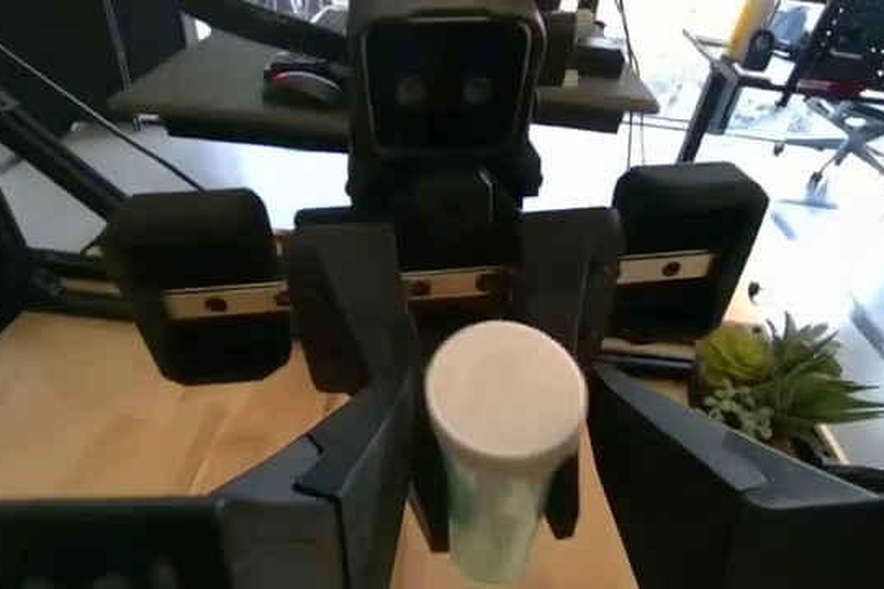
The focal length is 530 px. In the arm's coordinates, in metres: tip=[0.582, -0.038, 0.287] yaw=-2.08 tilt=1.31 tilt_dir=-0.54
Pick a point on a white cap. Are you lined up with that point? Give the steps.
White cap: pixel (506, 390)
Where the gripper would land if lowered straight down: below the picture
Error right in the picture ≈ -0.003 m
Error up in the picture ≈ -0.017 m (measured parallel to the ground, though from here the point appears above the landing spot)
Picture right, in the arm's axes = (cos(yaw), sin(yaw)) = (cos(-2.08), sin(-2.08)) = (-0.487, -0.873)
Picture up, in the arm's axes = (-sin(yaw), cos(yaw)) = (0.873, -0.487)
Move = error right × picture right + error up × picture up = -0.003 × (-0.487, -0.873) + (-0.017) × (0.873, -0.487) = (-0.013, 0.011) m
Goal = tip + move = (0.582, -0.038) + (-0.013, 0.011) = (0.569, -0.027) m
Distance to move = √((-0.013)² + 0.011²) = 0.017 m
Lined up (within 0.02 m)? 0.017 < 0.02, so yes
